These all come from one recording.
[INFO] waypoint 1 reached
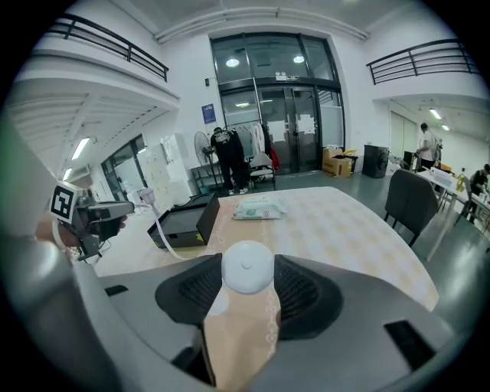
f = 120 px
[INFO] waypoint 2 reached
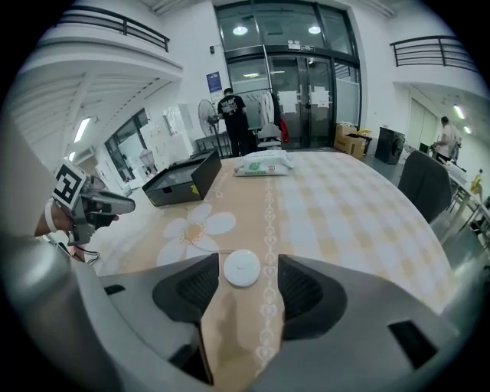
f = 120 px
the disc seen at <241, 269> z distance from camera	0.14 m
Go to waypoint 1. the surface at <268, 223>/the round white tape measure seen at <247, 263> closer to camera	the round white tape measure seen at <247, 263>
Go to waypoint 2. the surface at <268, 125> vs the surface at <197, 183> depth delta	1.83 m
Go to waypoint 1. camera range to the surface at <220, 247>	0.32 m
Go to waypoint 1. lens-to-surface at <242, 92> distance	2.37 m
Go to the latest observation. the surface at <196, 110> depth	2.26 m
